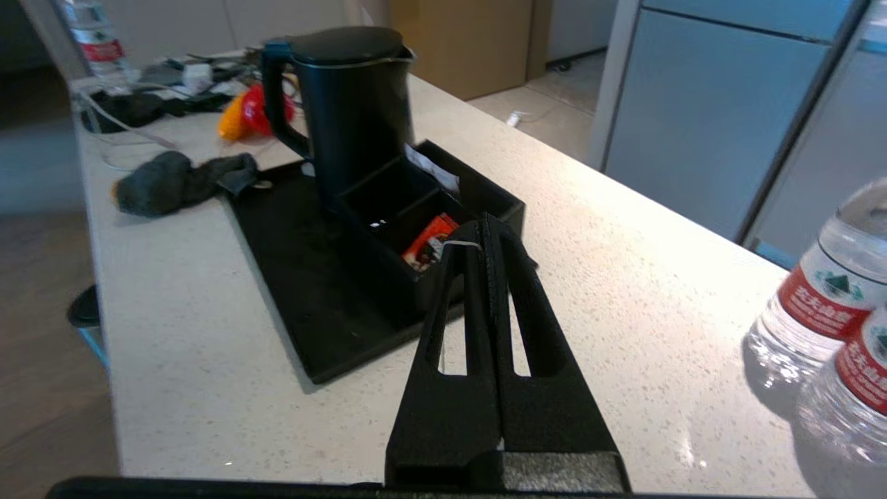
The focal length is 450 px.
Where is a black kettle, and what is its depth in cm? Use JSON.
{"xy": [349, 61], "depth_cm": 43.4}
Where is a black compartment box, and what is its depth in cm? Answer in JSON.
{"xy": [380, 241], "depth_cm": 41.3}
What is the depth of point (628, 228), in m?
0.507
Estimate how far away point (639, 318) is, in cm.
40.8
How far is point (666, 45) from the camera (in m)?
1.375
